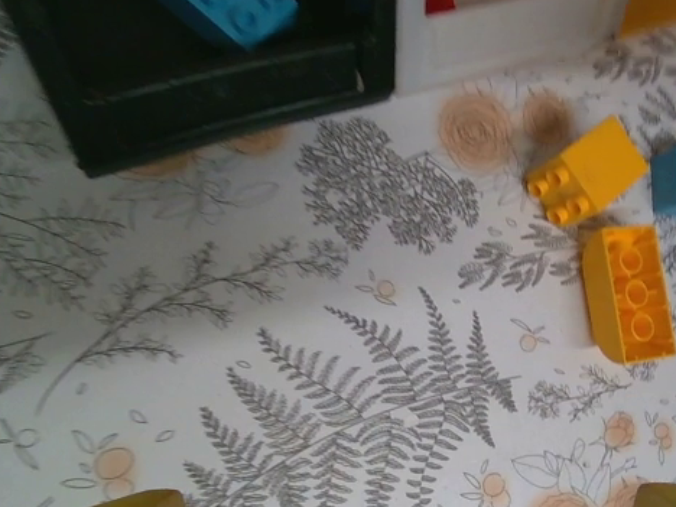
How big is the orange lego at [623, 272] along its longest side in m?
~0.064 m
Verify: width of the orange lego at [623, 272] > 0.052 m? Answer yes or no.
No
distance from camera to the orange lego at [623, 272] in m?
~0.266 m
